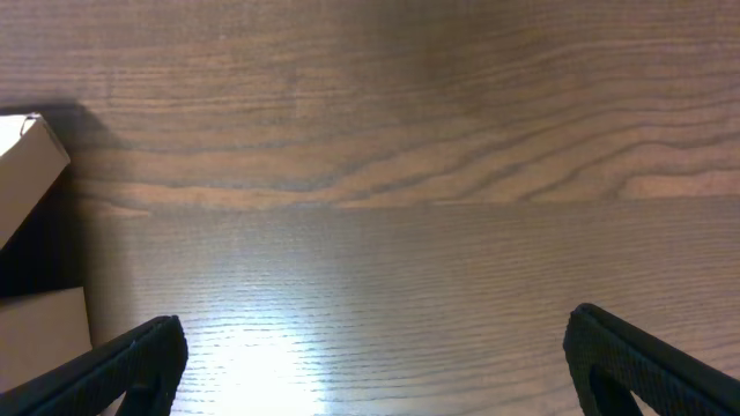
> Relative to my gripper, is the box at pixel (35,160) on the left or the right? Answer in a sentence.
Compared with the jaws, the box at pixel (35,160) is off to the left.
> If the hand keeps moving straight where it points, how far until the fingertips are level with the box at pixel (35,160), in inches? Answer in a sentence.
Along where the gripper points, the separation between its tips and the box at pixel (35,160) is 6.8 in.
